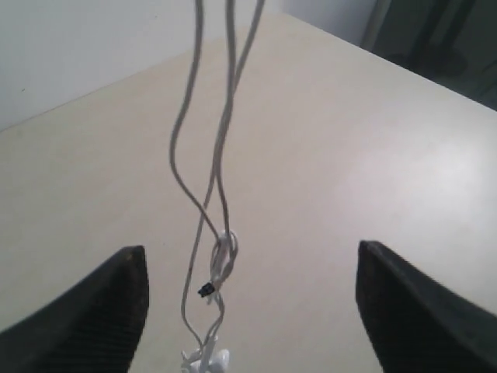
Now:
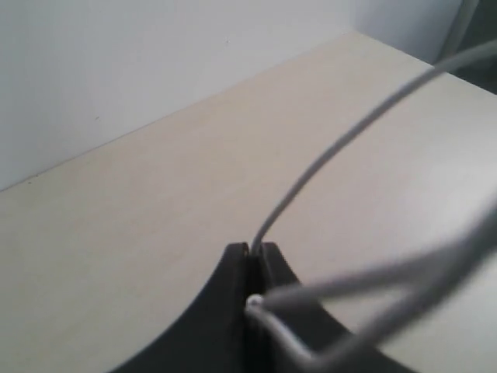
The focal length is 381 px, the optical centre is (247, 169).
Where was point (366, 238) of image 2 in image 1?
[291, 194]
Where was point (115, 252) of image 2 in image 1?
[46, 219]
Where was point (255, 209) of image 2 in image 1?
[188, 173]
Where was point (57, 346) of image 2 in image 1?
out of view
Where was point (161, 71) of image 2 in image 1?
[87, 42]
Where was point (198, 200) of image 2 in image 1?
[131, 167]
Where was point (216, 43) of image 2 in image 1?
[143, 15]
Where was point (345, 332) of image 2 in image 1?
on the gripper
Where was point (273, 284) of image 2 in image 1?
on the gripper
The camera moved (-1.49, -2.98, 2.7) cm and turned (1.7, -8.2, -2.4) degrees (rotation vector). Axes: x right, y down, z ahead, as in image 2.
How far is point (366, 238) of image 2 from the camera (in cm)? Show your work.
Same point in image 1: (291, 194)
Lens distortion: small
With the camera's turn undone = (291, 194) rotated by (-1.7, 8.2, 2.4) degrees = (346, 209)
Shift in y = 209 - 238 = -29 px
Pixels from centre = 209 - 169 = 40 px
Depth = (focal length · move down - pixels from centre · move ahead) / shift = (381 · (-2.98) - 40 · 2.7) / (-29) = (-1135.38 - 108) / (-29) = -1243.38 / (-29) = 42.9 cm
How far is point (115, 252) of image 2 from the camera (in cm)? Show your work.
Same point in image 1: (46, 219)
Lens distortion: small
With the camera's turn undone = (46, 219) rotated by (-1.7, 8.2, 2.4) degrees = (109, 220)
Shift in y = 220 - 252 = -32 px
Pixels from centre = 220 - 169 = 51 px
Depth = (focal length · move down - pixels from centre · move ahead) / shift = (381 · (-2.98) - 51 · 2.7) / (-32) = (-1135.38 - 137.7) / (-32) = -1273.08 / (-32) = 39.8 cm
